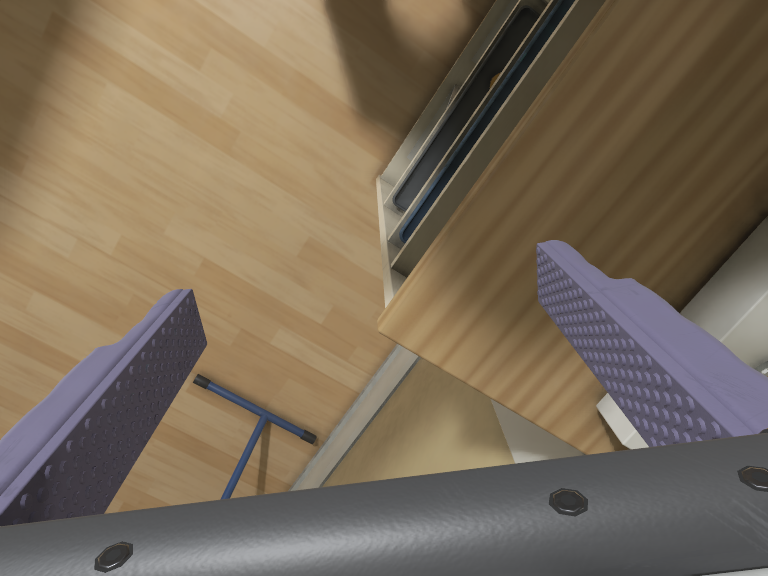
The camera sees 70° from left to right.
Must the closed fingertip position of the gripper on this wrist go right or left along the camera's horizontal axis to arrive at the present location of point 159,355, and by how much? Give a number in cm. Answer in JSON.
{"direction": "left", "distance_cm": 6.3}

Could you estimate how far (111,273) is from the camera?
1400mm

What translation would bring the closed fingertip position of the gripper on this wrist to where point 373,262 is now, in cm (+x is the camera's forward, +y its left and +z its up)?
(120.0, 2.1, 6.8)

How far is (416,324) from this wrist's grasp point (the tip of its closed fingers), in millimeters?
323

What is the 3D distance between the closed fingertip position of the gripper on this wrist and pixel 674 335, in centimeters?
11.1

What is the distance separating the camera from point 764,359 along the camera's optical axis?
0.468 m

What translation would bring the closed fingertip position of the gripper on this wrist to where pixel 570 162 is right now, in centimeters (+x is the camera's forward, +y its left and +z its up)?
(26.7, -16.9, 11.2)

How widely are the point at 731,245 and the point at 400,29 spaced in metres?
0.933

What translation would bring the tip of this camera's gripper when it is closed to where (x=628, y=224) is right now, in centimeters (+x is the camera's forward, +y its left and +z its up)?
(28.9, -22.9, 6.0)

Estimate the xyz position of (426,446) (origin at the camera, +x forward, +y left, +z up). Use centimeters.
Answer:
(107.0, -8.3, -31.1)

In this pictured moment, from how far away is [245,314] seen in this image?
57.11 inches

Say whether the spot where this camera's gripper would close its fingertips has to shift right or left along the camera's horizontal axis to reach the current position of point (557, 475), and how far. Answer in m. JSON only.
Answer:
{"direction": "right", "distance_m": 0.030}

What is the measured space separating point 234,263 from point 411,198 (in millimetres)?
599

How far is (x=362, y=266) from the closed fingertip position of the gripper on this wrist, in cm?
120.5

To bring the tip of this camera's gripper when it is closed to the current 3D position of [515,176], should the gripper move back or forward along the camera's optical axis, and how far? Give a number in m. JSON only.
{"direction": "forward", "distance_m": 0.271}

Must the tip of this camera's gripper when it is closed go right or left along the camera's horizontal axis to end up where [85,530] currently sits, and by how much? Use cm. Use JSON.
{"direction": "left", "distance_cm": 3.5}

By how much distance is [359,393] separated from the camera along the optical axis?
1.546m

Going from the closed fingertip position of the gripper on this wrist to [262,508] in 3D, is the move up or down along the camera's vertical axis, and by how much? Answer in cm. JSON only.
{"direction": "down", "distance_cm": 2.8}

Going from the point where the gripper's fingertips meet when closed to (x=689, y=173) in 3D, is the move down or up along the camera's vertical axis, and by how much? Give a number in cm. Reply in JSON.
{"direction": "up", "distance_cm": 10.4}

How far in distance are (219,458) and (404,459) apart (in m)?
0.733
